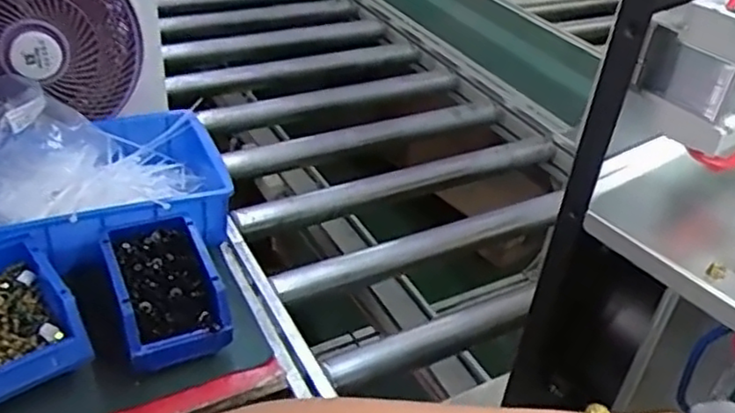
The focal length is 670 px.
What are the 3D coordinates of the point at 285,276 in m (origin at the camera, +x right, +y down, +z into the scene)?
(-0.105, 0.089, 0.856)

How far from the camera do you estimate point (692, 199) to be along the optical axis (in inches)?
19.02

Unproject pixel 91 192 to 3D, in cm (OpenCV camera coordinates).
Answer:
(-33.0, -1.7, 80.2)

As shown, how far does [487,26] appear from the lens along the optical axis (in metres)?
1.661

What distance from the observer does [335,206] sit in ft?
3.295

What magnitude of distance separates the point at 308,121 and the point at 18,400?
33.23 inches

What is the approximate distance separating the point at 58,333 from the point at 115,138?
296 millimetres

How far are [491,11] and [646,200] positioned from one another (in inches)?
53.79

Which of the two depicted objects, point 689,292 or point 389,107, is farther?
point 389,107

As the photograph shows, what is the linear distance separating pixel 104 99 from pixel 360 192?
389mm

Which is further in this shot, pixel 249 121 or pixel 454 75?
pixel 454 75

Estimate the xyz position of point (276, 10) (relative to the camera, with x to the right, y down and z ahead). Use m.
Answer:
(-0.216, -0.465, 1.589)

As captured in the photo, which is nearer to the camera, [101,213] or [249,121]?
[101,213]

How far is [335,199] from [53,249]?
0.419m

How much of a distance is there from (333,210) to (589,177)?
62.9cm

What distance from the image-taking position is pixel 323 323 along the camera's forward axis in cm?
107.3

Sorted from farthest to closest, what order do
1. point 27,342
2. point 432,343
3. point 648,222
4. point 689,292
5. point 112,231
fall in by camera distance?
point 432,343 → point 112,231 → point 27,342 → point 648,222 → point 689,292

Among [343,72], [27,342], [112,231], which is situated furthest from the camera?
[343,72]

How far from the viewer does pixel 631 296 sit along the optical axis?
500 millimetres

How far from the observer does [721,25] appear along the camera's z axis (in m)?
0.345

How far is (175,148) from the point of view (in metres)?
0.908

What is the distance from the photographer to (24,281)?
67.3cm

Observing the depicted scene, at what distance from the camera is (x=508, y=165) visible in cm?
115.1
